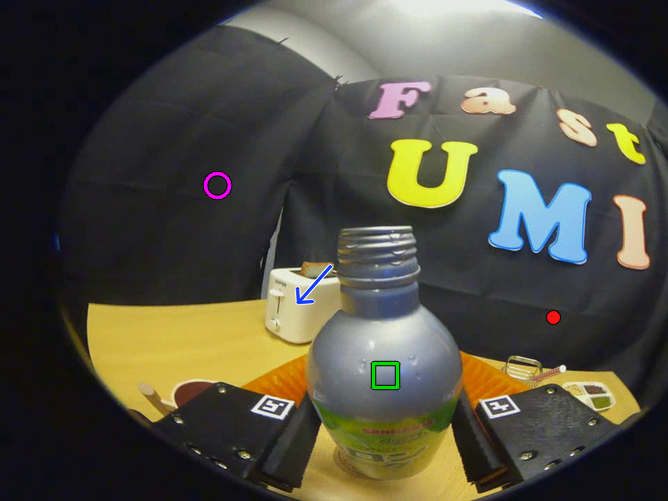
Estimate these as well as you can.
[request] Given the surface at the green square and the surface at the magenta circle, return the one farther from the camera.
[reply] The surface at the magenta circle.
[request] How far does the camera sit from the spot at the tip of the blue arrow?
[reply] 45.8 centimetres.
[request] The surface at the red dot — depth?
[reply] 37.8 centimetres.
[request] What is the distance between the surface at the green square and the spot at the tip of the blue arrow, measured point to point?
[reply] 41.2 centimetres.
